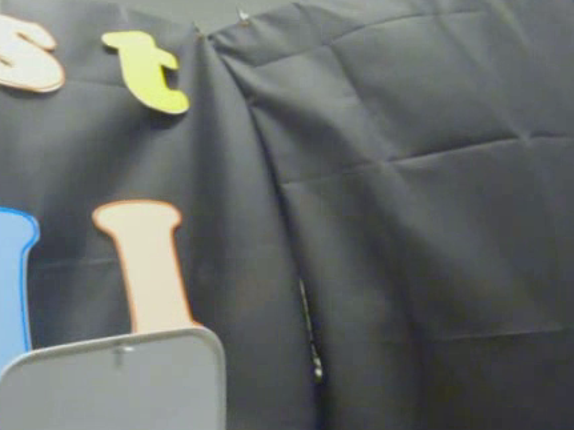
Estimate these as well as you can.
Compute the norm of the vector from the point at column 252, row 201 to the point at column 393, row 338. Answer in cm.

roughly 41.7 centimetres

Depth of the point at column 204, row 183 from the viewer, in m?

About 0.830 metres.

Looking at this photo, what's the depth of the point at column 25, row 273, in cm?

About 47.4 centimetres from the camera.

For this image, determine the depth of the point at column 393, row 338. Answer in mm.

835 millimetres from the camera.

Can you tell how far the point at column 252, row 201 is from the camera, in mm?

Depth: 847 millimetres.

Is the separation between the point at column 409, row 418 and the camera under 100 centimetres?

Yes

